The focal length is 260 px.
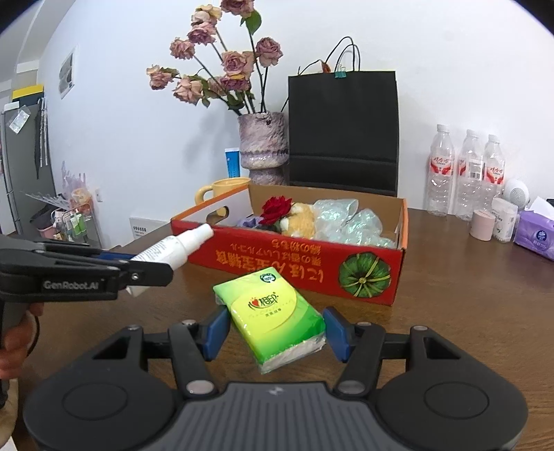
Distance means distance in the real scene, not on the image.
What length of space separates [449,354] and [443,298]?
0.252 metres

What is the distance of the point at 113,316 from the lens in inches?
10.70

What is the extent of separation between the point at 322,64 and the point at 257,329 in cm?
66.9

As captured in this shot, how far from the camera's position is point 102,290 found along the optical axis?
0.395 ft

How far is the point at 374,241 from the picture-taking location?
1.096 ft

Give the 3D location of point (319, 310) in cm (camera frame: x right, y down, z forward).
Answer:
(4.6, 6.6, 27.5)

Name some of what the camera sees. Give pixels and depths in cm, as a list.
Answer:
- green tissue pack [273, 312]: 13.8 cm
- box [311, 264]: 28.9 cm

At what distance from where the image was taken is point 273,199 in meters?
0.402

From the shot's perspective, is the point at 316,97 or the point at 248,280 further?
the point at 316,97

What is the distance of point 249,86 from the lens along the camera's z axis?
0.519 m

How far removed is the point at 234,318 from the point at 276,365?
0.110 feet

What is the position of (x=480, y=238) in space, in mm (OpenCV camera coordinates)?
(420, -24, 412)

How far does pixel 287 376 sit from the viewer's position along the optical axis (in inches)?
7.82

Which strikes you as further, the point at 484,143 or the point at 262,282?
the point at 484,143

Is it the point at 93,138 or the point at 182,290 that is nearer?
the point at 182,290

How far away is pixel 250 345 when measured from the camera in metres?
0.123

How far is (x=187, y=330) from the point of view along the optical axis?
3.56 inches

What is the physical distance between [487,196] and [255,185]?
0.561 metres
